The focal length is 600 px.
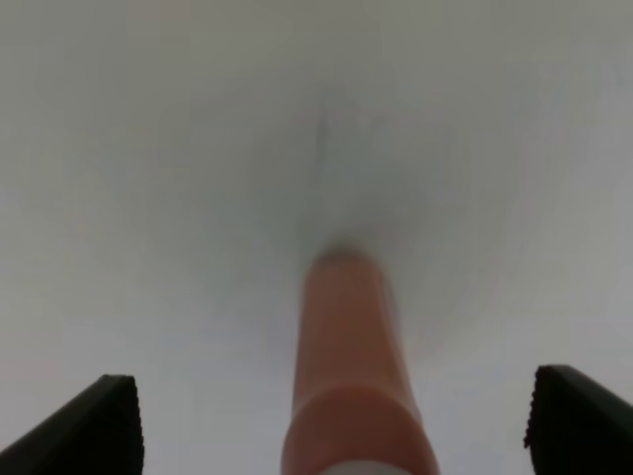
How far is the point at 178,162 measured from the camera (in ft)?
0.615

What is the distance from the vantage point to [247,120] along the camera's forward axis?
183 mm

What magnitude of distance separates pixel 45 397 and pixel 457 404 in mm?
144

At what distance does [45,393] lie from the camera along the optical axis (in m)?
0.213

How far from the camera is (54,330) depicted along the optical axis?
0.674ft

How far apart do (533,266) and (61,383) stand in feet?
0.540

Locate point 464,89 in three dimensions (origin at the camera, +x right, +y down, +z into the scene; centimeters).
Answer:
(4.4, -4.3, 17.9)

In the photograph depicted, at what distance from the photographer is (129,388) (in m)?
0.110

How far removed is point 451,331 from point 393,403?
84 mm

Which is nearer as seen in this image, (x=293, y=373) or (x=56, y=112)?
(x=56, y=112)

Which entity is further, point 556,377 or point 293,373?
point 293,373

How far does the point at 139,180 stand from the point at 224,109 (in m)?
0.035

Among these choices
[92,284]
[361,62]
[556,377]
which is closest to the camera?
[556,377]

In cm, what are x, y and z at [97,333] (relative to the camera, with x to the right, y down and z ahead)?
(-7.4, 3.4, 20.6)

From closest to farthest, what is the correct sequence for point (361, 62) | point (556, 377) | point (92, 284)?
point (556, 377), point (361, 62), point (92, 284)

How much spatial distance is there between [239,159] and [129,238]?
4.5 centimetres

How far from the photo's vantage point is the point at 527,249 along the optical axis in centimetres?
19.3

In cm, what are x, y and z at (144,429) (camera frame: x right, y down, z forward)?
(-6.1, 7.0, 21.6)

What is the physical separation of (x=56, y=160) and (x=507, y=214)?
14.1cm

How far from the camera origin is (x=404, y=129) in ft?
0.599

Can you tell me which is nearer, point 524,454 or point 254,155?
point 254,155

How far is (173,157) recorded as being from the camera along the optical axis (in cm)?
18.7

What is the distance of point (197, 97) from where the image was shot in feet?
0.595
